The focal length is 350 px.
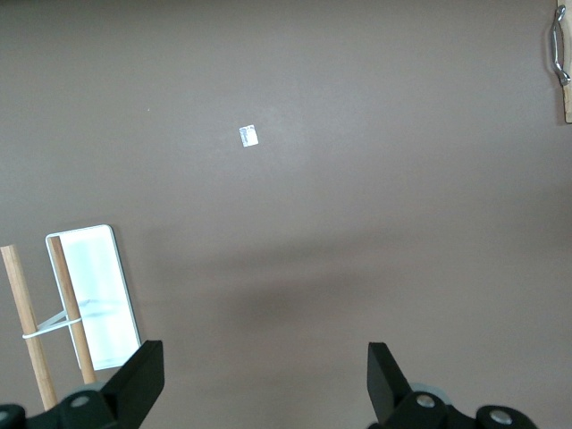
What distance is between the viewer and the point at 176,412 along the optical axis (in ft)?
1.960

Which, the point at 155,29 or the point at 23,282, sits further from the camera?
the point at 155,29

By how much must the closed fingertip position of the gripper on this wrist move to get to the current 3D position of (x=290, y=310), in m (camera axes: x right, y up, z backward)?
(0.012, -0.092, -0.415)

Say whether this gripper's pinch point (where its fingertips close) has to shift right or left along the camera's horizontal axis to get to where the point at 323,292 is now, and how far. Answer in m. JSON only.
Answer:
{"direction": "right", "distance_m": 0.067}

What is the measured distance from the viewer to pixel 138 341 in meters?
0.576

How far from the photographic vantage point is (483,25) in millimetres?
530

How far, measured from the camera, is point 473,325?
588 mm

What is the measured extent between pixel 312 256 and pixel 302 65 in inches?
11.82

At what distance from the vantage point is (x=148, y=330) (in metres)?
0.579

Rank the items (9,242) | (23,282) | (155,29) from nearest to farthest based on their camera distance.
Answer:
(23,282) → (155,29) → (9,242)

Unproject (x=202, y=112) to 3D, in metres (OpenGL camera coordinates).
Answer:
(-0.135, 0.166, -0.539)

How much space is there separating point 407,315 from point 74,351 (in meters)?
0.567

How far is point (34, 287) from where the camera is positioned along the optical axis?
56.6 cm

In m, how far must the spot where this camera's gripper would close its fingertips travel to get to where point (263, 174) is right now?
0.411

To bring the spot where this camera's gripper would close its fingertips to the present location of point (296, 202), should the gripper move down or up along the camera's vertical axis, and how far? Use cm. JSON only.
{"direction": "up", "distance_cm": 8.8}

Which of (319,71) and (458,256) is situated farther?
(458,256)

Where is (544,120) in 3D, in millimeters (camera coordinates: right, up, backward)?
(409, 157, -549)

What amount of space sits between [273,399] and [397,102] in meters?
0.538

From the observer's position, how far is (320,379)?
0.595 meters

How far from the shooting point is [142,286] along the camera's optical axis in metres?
0.570

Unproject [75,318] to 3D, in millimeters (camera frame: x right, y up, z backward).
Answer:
(-289, -136, -465)

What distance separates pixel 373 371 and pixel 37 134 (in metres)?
0.617

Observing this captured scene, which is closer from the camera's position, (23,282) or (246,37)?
(23,282)

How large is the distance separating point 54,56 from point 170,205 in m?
0.283

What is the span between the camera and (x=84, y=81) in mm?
530

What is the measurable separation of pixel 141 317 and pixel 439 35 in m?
0.658

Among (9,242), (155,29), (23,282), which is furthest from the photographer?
(9,242)
